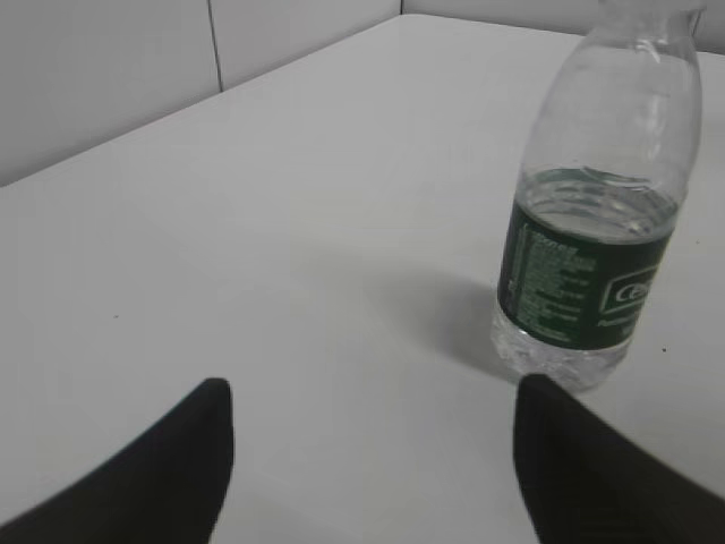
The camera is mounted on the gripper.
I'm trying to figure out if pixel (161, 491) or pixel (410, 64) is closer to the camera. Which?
pixel (161, 491)
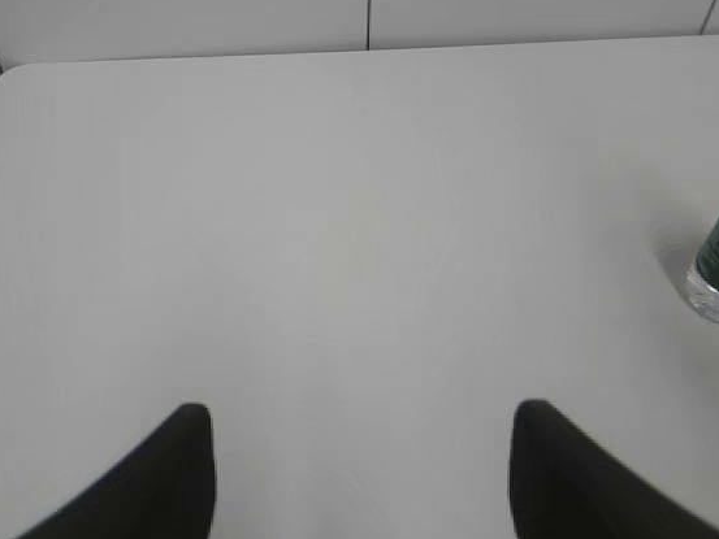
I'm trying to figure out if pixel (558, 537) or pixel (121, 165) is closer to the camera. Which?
pixel (558, 537)
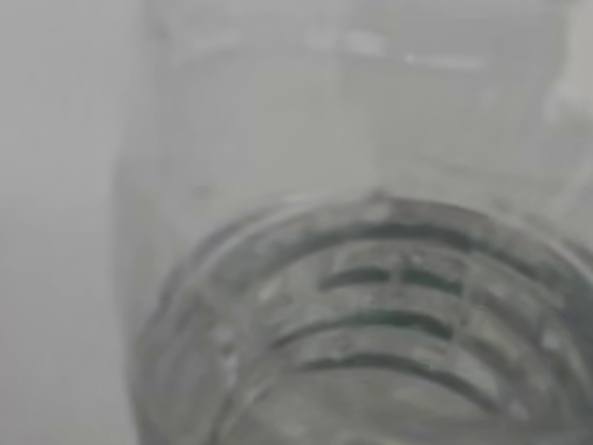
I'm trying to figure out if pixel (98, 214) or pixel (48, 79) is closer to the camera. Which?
pixel (98, 214)
